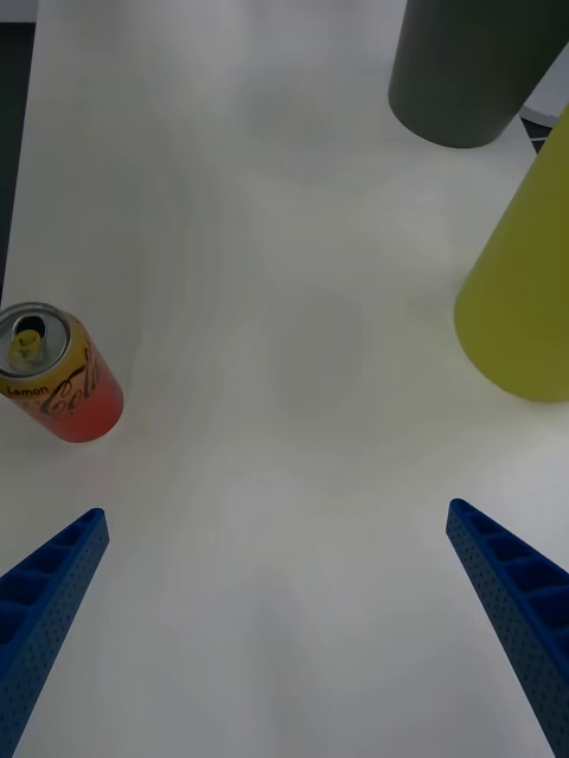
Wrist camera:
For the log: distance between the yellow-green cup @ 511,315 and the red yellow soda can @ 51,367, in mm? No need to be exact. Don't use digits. three hundred thirty-eight millimetres
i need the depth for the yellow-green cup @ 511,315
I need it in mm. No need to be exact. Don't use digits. three hundred seventy millimetres
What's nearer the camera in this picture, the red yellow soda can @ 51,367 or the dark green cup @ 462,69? the red yellow soda can
